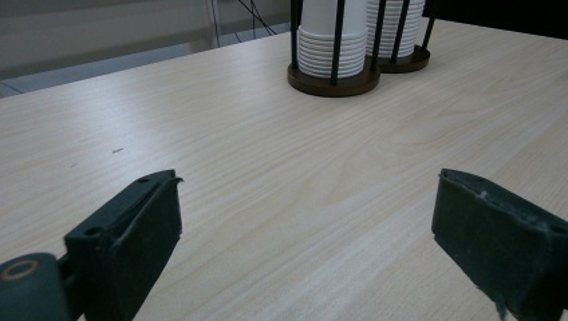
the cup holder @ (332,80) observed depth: 29.8 cm
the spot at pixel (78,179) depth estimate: 20.6 cm
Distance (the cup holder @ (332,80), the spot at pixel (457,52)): 24.1 cm
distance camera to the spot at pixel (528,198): 18.4 cm
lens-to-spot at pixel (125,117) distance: 28.0 cm
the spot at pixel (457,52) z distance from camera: 41.4 cm
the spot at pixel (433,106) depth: 28.5 cm
